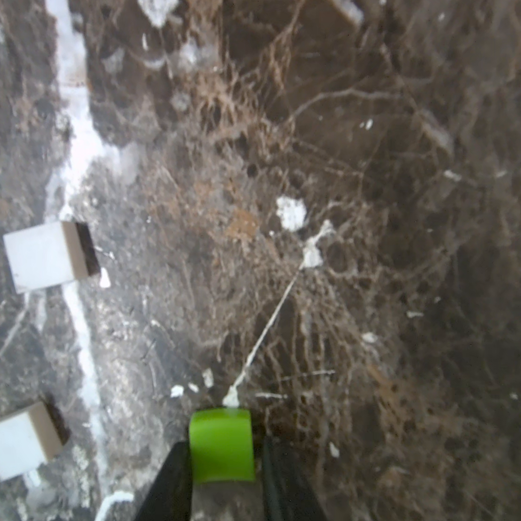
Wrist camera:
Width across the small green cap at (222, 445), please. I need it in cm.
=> approx. 1.8 centimetres
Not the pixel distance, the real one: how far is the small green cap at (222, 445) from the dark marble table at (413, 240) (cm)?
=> approx. 7.7 centimetres
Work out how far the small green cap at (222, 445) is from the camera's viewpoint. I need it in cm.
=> approx. 9.0 centimetres
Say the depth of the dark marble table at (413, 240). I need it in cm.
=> approx. 8.8 centimetres
